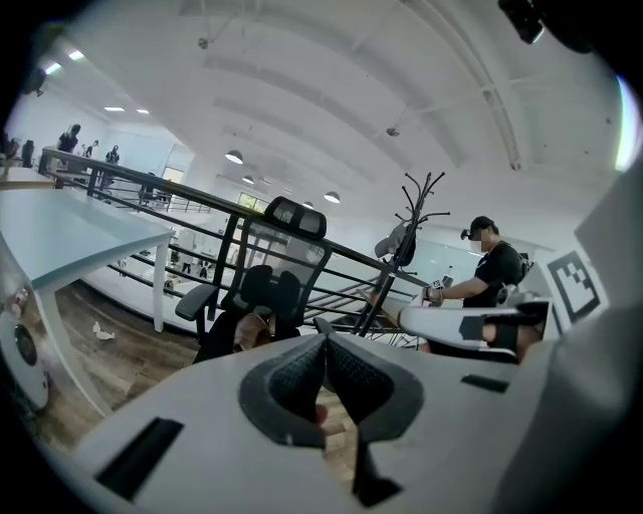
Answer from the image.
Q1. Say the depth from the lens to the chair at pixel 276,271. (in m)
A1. 0.80 meters from the camera.

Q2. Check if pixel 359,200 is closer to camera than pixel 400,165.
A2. No

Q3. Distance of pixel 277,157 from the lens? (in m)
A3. It's roughly 4.10 meters from the lens.

